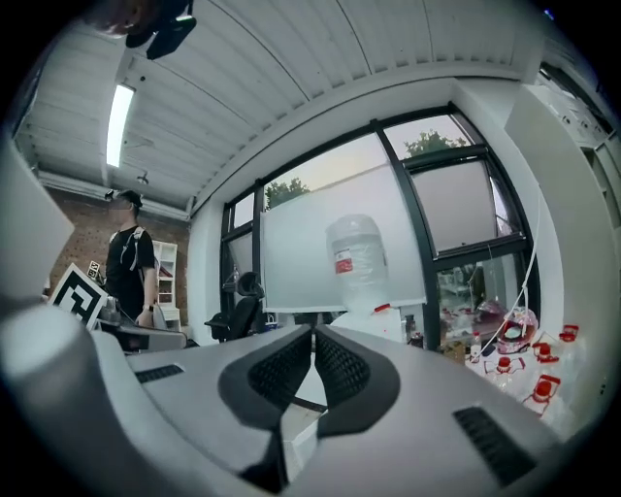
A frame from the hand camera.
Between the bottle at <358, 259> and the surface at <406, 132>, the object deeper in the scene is the surface at <406, 132>.
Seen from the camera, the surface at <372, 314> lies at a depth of 2 feet.
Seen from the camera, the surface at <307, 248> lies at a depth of 5 feet.
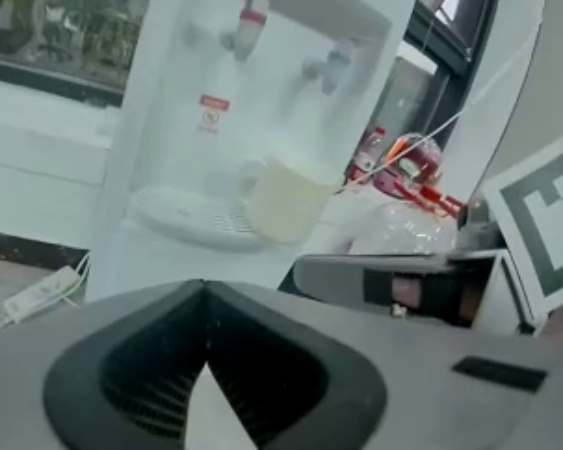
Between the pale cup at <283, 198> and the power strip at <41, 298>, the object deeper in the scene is the power strip.
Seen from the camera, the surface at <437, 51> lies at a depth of 4 feet.
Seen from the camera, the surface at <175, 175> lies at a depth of 1 foot.
